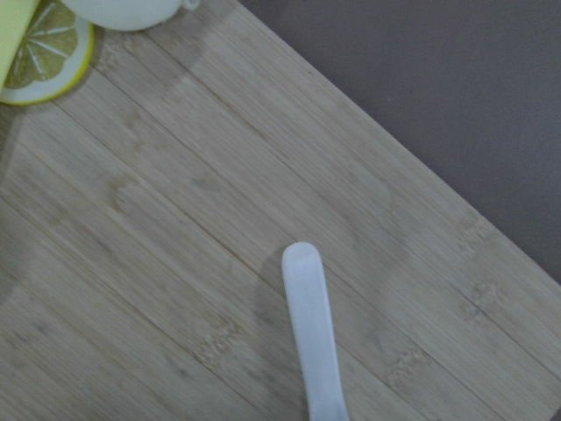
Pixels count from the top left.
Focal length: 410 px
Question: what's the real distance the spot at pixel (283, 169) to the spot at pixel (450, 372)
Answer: ~121 millimetres

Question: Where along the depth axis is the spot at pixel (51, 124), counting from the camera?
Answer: ~176 millimetres

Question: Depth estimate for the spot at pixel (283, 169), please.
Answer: ~183 millimetres

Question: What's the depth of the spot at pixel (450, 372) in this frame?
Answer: ~188 millimetres

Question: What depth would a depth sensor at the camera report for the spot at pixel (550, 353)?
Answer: ~190 millimetres

